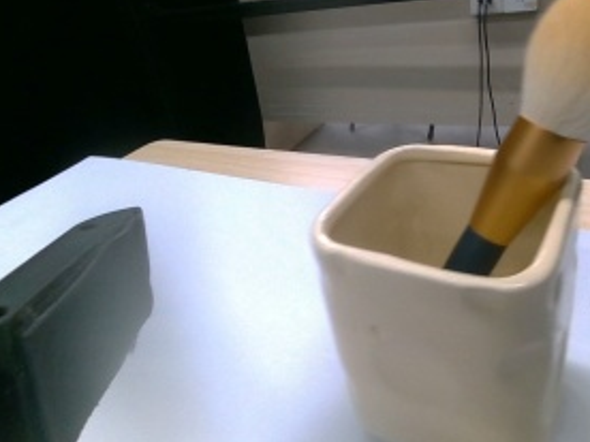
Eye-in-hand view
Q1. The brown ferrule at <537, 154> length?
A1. 1.7in

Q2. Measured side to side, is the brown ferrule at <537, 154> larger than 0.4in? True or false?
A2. true

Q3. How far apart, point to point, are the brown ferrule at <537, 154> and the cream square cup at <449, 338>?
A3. 2.7in

